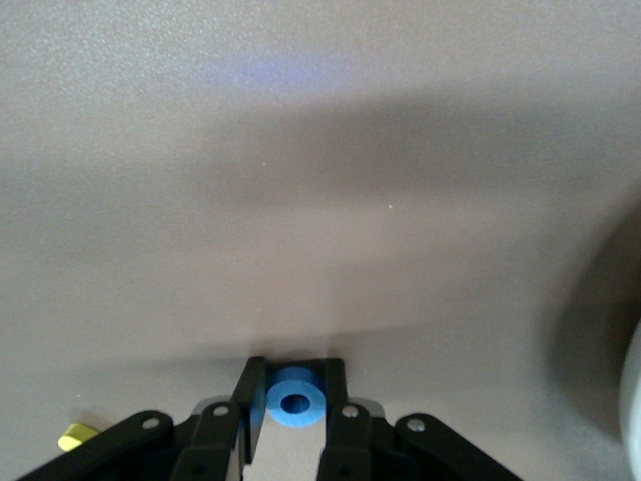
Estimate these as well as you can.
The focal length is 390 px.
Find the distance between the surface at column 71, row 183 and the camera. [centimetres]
13.1 centimetres.
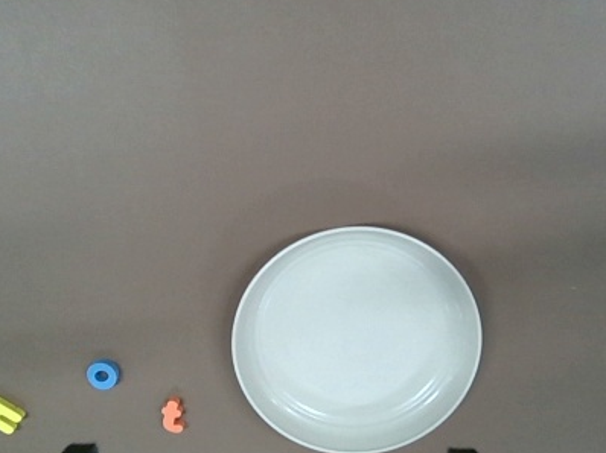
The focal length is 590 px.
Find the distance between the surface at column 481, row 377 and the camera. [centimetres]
49.5 centimetres.
